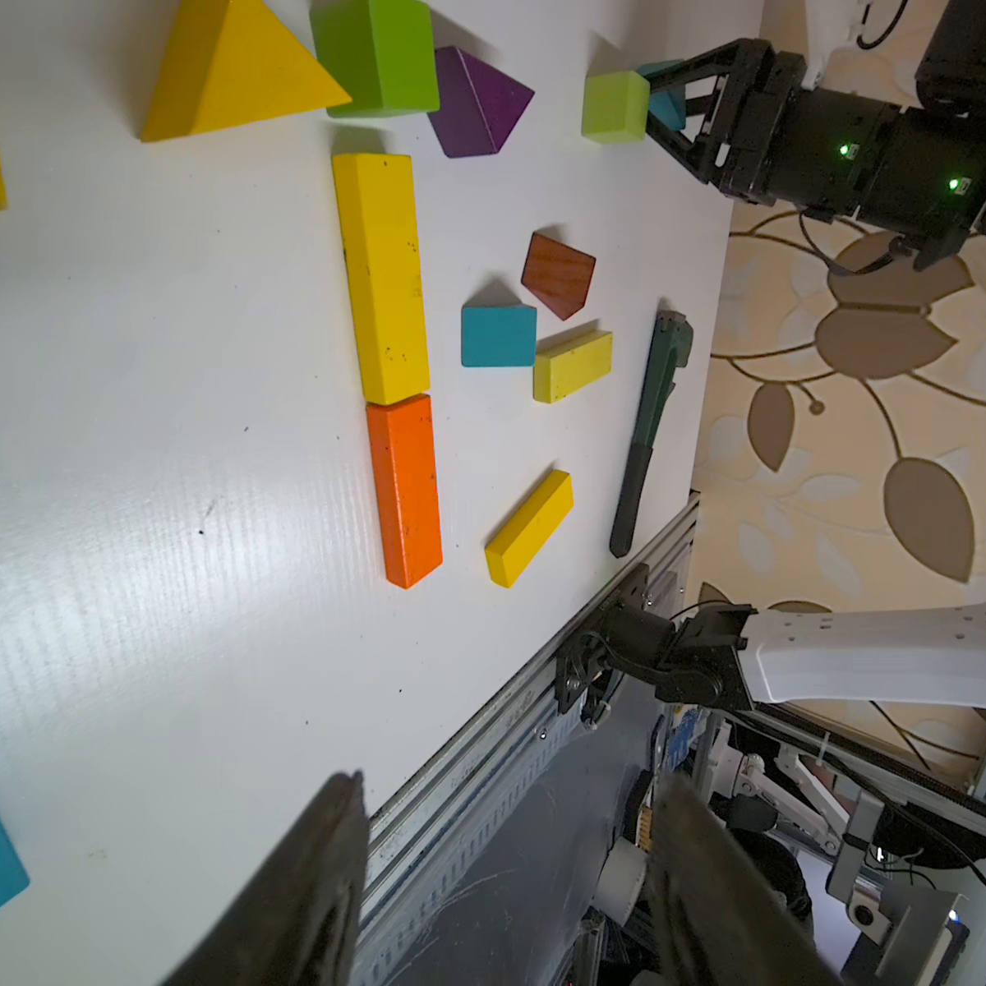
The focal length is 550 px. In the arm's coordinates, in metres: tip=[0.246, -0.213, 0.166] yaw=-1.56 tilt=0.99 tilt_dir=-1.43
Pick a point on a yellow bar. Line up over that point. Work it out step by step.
Yellow bar: pixel (376, 207)
Spot straight below the gripper: (108, 562)
Gap right in the picture: about 0.110 m
Gap up in the picture: about 0.103 m
Picture right, in the arm's axes = (cos(yaw), sin(yaw)) = (cos(-1.56), sin(-1.56)) = (0.011, -1.000)
Picture up, in the arm's axes = (-sin(yaw), cos(yaw)) = (1.000, 0.011)
Move = gap right * picture right + gap up * picture up = 0.110 * (0.011, -1.000) + 0.103 * (1.000, 0.011) = (0.104, -0.109) m
Target = tip + move = (0.246, -0.213) + (0.104, -0.109) = (0.350, -0.322) m
Length of the move = sqrt(0.104^2 + (-0.109)^2) = 0.151 m
Lined up already (within 0.02 m)? 0.151 >= 0.02, so no
